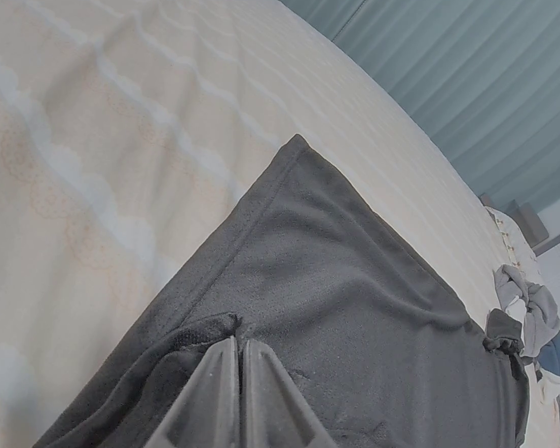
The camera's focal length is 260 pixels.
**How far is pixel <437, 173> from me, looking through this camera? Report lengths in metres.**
~0.703m

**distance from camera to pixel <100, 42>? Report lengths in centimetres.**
~15.5cm

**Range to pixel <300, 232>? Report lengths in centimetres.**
~17.9cm

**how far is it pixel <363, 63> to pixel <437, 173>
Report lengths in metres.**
~0.915m

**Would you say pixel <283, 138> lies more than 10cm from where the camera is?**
yes

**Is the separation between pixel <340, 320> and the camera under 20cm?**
yes

